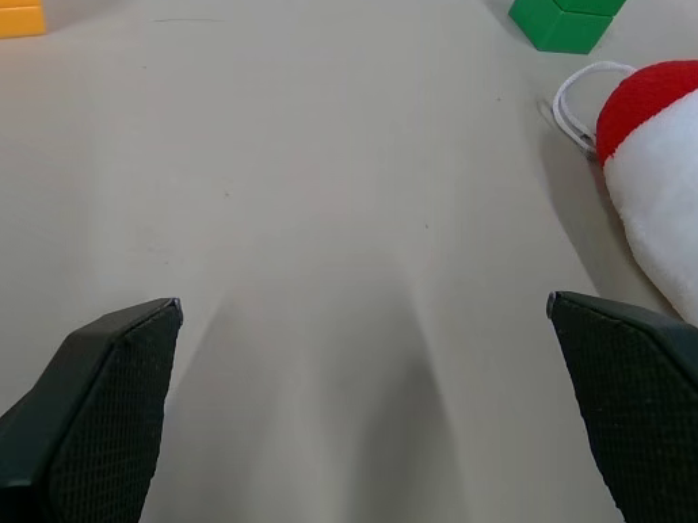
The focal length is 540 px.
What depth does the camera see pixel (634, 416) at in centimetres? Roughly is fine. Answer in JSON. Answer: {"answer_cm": 8}
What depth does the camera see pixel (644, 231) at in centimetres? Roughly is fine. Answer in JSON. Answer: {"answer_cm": 17}
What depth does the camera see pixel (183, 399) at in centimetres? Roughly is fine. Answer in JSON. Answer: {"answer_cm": 11}
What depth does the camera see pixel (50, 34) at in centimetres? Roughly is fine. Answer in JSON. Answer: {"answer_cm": 17}
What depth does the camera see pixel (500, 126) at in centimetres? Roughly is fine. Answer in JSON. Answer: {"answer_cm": 20}
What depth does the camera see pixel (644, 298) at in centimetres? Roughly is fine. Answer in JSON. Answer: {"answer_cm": 17}
